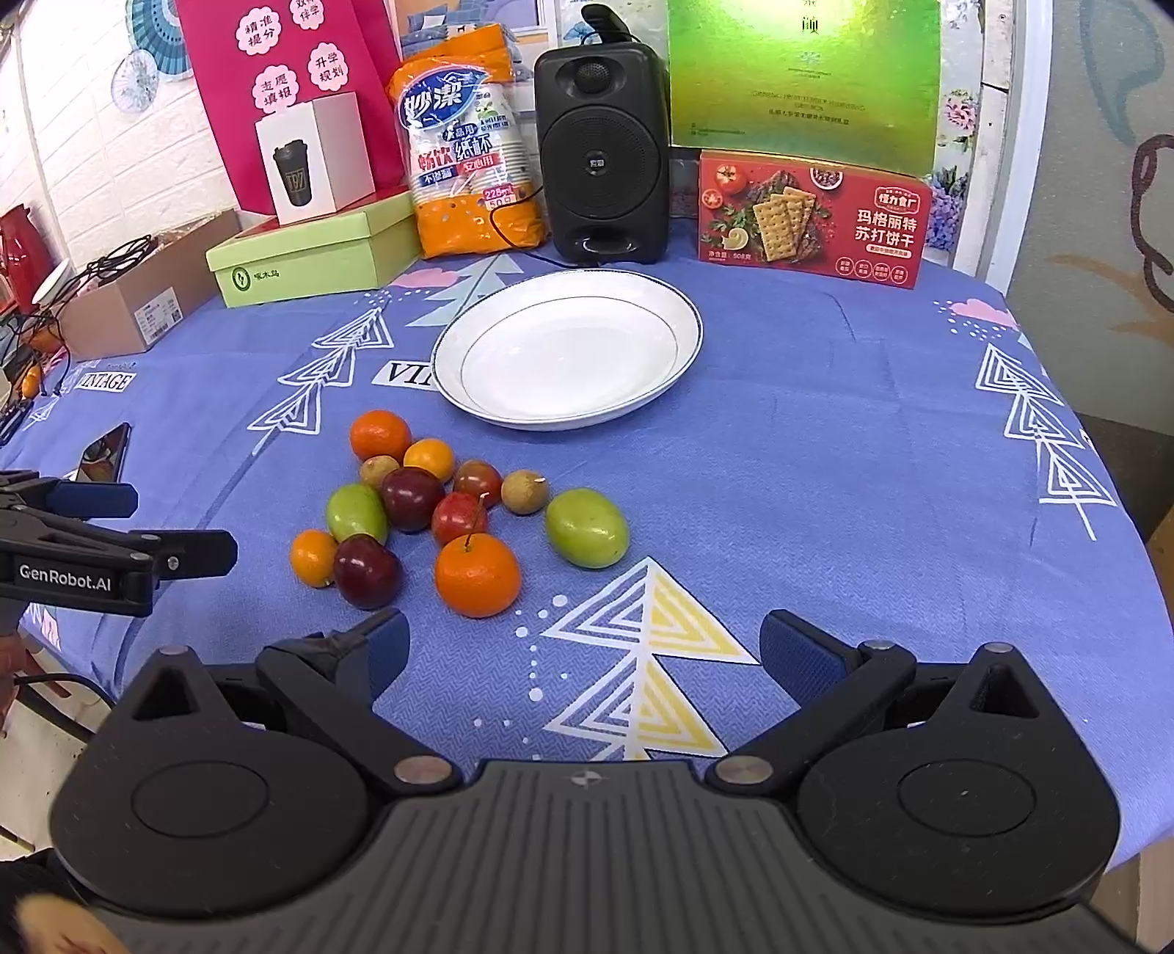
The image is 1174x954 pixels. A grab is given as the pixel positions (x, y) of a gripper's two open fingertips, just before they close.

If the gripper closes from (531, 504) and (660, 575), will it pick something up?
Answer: Yes

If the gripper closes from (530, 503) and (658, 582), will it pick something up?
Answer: Yes

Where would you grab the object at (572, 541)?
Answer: [[522, 542], [656, 534]]

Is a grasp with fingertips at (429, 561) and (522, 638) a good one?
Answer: Yes

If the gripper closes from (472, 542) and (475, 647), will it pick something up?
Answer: Yes

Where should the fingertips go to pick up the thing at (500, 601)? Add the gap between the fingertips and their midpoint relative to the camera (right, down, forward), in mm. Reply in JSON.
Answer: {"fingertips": [[427, 561], [544, 622]], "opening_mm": 74, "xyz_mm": [-51, 54, 254]}

